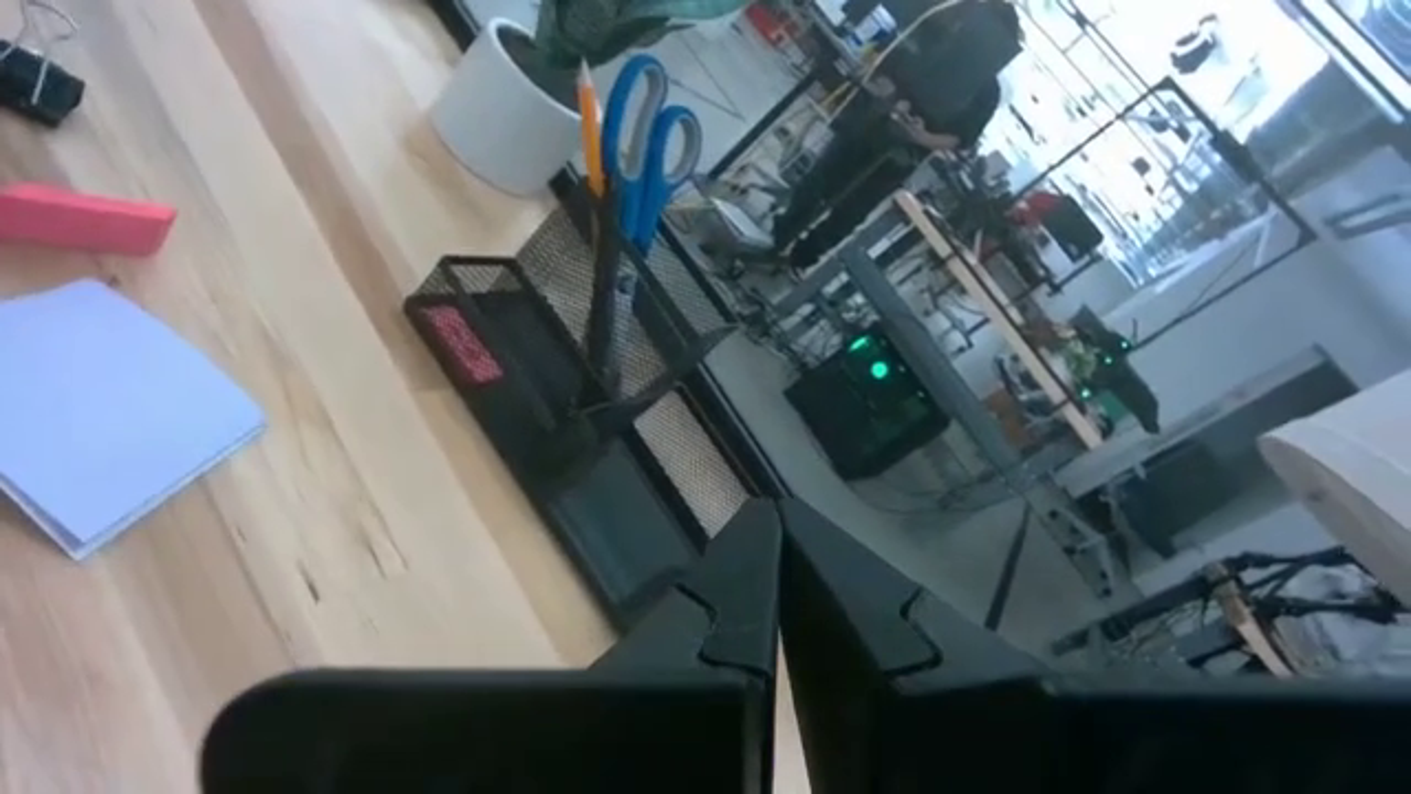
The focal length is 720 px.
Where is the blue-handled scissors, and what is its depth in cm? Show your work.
Position in the image: (644, 120)
Endpoints: (653, 58), (653, 239)
Size in the image = 239 - 58 = 181 px
Real size ~ 9.1 cm
Distance from the camera = focal length * real size / size in the image = 720 * 9.1 / 181 = 36.2 cm
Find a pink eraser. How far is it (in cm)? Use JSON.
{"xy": [51, 217], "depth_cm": 23.8}
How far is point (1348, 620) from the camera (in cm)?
283.2
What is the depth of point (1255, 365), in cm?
361.8
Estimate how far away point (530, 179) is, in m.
0.500
